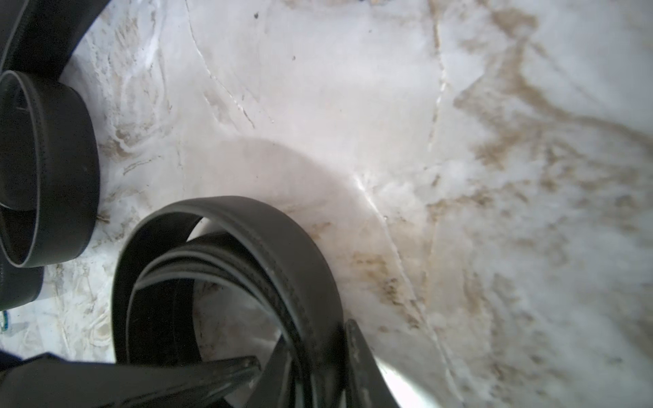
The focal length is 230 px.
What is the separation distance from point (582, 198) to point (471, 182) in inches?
1.10

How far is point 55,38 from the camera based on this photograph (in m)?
0.21

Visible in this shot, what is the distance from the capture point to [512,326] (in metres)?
0.08

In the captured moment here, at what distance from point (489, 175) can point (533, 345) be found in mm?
53

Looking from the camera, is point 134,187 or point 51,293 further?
point 51,293

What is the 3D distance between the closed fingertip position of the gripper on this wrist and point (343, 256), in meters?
0.03

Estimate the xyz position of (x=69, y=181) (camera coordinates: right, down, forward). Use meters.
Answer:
(-0.206, -0.017, 0.186)

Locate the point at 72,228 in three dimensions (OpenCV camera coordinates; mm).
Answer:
(-215, 21, 197)

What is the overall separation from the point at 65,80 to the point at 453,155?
0.37 meters

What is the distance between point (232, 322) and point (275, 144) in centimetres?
10.0

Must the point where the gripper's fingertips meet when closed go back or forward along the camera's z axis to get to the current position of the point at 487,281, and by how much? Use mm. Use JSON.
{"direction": "back", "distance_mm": 17}

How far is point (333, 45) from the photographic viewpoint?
0.10 m

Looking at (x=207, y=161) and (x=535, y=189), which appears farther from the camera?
(x=207, y=161)

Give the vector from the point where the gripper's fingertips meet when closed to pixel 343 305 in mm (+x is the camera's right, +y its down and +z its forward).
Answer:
(9, -8, 8)

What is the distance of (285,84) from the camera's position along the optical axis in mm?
113

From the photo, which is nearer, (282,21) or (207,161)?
(282,21)

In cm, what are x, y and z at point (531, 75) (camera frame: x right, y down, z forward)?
(6.6, -3.7, 7.2)

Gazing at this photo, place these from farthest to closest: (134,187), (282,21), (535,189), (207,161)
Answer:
(134,187) → (207,161) → (282,21) → (535,189)

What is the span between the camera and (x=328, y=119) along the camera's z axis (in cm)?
10.3

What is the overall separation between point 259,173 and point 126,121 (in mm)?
150

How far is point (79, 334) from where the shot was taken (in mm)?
240

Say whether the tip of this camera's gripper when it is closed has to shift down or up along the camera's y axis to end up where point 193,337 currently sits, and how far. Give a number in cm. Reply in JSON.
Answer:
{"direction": "down", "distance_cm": 3.1}

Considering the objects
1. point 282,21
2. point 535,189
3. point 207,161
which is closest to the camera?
point 535,189

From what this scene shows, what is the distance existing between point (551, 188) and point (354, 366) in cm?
7.9

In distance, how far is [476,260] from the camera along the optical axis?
0.261 feet

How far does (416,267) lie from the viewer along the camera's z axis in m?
0.09

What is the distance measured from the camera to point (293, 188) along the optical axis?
113mm
